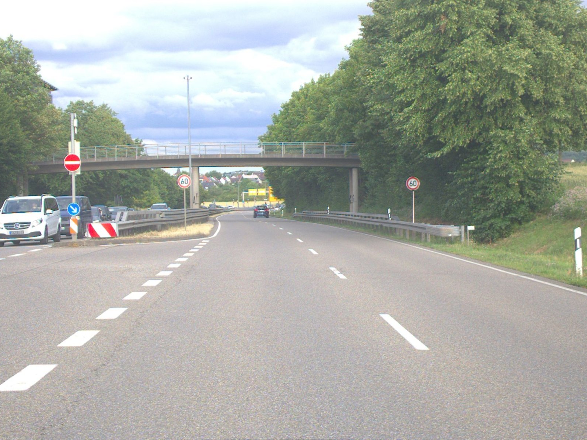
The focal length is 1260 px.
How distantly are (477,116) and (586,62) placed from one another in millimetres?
4407

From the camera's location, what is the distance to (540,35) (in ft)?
158

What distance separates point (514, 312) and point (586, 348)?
4054 millimetres

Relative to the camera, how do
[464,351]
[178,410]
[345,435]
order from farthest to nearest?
1. [464,351]
2. [178,410]
3. [345,435]

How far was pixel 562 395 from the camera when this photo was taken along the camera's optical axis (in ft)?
32.7

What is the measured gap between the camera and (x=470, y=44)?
47252mm

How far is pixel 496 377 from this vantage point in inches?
433

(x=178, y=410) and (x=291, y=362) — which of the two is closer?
(x=178, y=410)

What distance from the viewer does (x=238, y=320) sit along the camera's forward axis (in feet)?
52.3

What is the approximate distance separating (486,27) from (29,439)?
4041 cm

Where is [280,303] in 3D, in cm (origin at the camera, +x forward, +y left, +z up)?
(1863, 19, -123)

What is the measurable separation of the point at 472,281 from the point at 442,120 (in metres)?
25.2

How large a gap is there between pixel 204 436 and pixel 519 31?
42.1 meters

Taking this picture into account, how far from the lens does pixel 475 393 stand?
33.0ft

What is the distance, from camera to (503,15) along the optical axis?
4625 cm

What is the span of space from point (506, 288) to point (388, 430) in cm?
1371

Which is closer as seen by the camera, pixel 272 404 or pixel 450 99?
pixel 272 404

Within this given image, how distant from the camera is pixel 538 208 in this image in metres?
47.4

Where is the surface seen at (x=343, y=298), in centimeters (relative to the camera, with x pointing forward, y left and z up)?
(1970, -78, -123)

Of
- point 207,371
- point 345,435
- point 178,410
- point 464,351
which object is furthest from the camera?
point 464,351

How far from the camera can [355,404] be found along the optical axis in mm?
9550

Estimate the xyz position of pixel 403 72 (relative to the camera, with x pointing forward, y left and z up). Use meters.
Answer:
(47.87, -4.16, 5.57)

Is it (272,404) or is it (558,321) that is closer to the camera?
(272,404)
